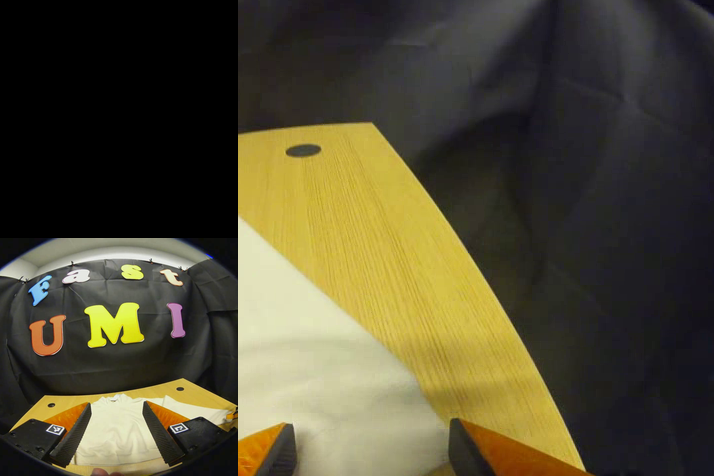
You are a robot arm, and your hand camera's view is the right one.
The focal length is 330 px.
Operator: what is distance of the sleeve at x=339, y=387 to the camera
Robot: 5.7 in from the camera.
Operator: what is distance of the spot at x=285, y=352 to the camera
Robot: 6.0 in from the camera.
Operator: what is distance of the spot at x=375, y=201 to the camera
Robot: 13.0 in from the camera.
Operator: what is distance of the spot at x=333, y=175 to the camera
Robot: 14.5 in from the camera.
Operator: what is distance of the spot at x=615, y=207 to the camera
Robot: 21.1 in from the camera.
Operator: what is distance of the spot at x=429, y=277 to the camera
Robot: 9.8 in from the camera.
